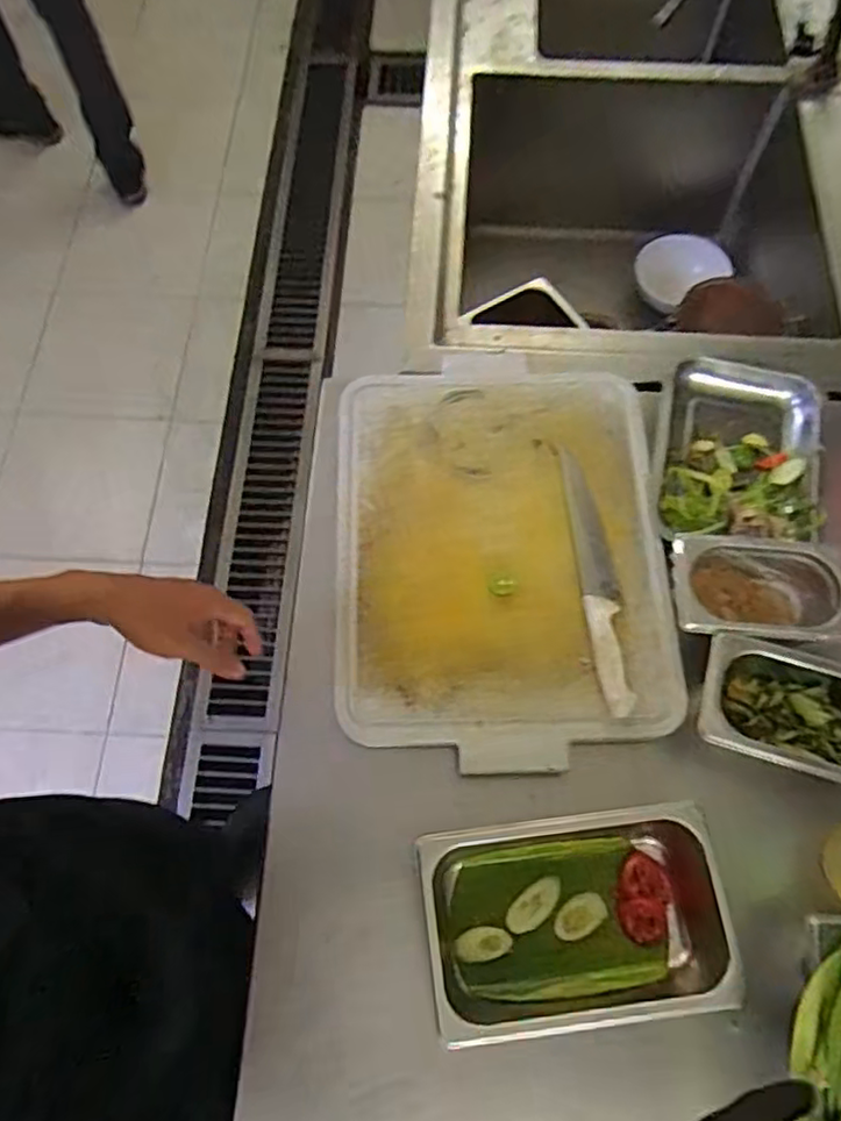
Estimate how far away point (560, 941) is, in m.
0.61
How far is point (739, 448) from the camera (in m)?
0.80
